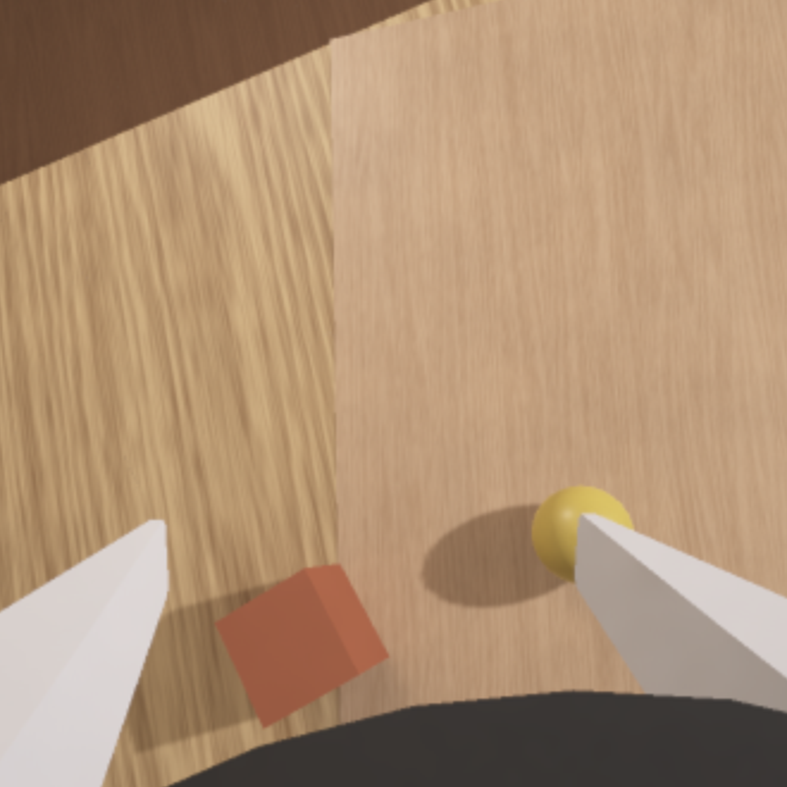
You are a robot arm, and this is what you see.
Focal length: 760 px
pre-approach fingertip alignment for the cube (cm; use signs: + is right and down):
[-2, 12]
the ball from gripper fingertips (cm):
21
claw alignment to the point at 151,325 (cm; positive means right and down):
[-11, 0]
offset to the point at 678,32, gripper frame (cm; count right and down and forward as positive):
[17, -15, 28]
